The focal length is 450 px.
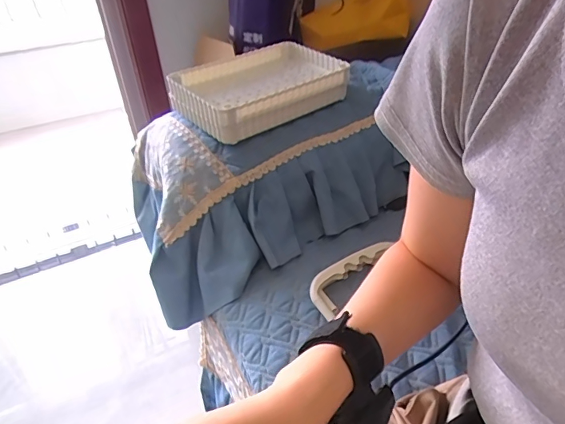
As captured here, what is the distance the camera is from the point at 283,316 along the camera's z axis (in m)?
0.646

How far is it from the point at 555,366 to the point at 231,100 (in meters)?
0.710

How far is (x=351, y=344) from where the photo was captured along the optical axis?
311 millimetres

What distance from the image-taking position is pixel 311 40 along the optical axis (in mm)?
1171

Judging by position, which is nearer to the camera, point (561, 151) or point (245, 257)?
point (561, 151)

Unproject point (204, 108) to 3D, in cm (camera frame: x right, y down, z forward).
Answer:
(-13.1, -17.4, 76.1)

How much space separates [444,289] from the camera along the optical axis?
383 mm

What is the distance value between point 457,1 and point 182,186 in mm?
569

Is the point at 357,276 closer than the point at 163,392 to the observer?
Yes

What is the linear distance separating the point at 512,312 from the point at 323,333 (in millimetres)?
138

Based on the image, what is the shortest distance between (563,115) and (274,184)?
0.586 metres

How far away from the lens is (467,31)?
22.2cm

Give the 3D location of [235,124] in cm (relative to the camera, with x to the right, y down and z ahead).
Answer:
(-7.6, -14.3, 73.5)

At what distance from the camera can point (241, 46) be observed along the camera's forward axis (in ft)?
3.816

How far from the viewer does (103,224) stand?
184.7 cm

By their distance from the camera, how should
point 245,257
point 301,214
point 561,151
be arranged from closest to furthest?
point 561,151 < point 245,257 < point 301,214

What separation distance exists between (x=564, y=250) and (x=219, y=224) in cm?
57.5

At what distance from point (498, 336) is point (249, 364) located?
439 mm

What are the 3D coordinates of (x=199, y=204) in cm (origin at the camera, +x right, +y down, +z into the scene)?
(-13.4, -1.2, 72.6)

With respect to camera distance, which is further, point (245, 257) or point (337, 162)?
point (337, 162)

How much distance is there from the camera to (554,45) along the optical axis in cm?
19.1

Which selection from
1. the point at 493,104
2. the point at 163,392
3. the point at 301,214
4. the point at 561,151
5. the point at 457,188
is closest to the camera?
the point at 561,151

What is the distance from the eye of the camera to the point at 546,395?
0.214m
